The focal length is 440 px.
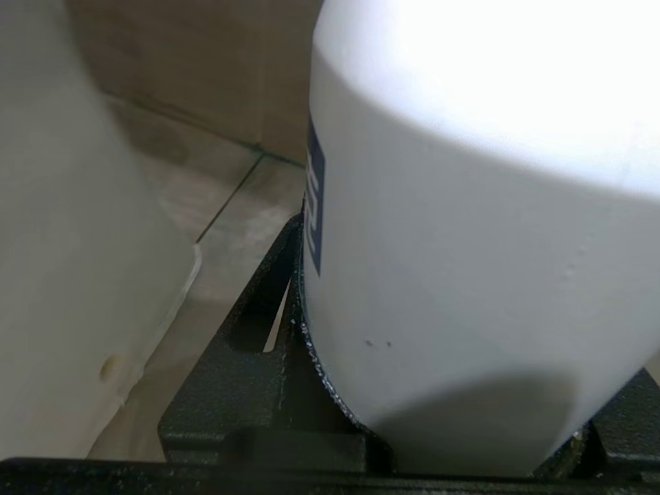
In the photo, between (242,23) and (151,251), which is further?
(242,23)

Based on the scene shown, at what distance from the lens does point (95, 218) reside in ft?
0.782

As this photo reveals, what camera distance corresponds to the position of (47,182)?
0.200 meters

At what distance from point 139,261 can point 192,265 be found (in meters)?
0.092

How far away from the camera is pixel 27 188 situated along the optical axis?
0.191 m

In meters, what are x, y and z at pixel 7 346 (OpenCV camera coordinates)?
(-0.145, 0.045, 0.210)

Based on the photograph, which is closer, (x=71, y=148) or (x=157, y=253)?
(x=71, y=148)

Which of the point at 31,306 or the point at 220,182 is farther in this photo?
the point at 220,182

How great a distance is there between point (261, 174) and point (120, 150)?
0.246 m

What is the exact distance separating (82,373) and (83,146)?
13.7cm

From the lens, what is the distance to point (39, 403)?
0.243 m

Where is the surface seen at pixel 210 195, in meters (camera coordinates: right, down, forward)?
(-0.119, -0.053, 0.454)

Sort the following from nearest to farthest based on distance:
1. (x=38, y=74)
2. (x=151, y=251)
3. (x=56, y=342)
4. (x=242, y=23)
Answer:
(x=38, y=74)
(x=56, y=342)
(x=151, y=251)
(x=242, y=23)

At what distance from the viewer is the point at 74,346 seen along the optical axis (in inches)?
10.07

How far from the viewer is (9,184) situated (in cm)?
18.2

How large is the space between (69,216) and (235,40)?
0.874 feet

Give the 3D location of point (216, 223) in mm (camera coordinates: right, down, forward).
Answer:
(-108, -24, 434)

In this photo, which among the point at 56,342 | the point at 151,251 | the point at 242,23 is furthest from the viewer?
the point at 242,23

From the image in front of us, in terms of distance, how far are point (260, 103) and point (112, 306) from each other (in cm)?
26.5

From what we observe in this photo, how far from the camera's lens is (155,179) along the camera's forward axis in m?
0.456

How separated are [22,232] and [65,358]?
0.088 m

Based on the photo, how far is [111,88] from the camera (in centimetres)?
51.0

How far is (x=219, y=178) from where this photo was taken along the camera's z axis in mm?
471
